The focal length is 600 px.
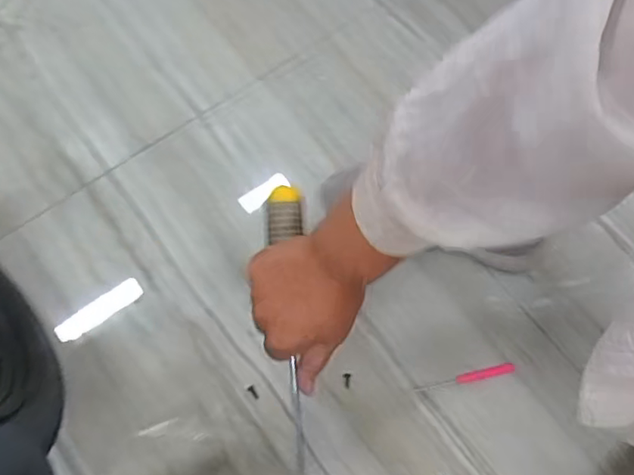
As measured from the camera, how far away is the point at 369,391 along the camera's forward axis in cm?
61.8

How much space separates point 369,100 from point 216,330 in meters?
0.334

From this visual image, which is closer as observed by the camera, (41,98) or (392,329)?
(392,329)

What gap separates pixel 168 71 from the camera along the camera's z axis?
751 millimetres

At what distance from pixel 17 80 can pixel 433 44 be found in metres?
0.523

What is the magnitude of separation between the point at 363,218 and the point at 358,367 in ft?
0.926

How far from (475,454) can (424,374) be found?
92 mm

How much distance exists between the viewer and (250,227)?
2.243 feet

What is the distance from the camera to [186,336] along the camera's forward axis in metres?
0.634

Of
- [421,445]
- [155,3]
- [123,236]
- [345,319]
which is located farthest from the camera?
[155,3]

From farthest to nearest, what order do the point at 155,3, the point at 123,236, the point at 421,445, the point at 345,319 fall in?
the point at 155,3
the point at 123,236
the point at 421,445
the point at 345,319

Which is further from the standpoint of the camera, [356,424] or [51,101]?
[51,101]

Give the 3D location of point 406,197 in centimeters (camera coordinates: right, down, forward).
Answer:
(5.1, -2.3, 34.3)

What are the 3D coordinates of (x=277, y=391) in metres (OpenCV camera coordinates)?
(-0.041, 0.159, 0.618)

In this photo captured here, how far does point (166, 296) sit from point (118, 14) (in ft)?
1.277

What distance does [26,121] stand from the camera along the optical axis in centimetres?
72.2

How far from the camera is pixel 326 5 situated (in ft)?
2.610

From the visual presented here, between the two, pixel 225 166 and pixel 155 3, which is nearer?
pixel 225 166

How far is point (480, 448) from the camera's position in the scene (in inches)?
23.79

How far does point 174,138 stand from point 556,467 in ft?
1.813

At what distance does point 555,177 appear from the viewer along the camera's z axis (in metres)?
0.287

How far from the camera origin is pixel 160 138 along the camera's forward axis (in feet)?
2.373

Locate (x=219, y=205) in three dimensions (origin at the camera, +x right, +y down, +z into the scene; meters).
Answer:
(-0.113, -0.037, 0.691)
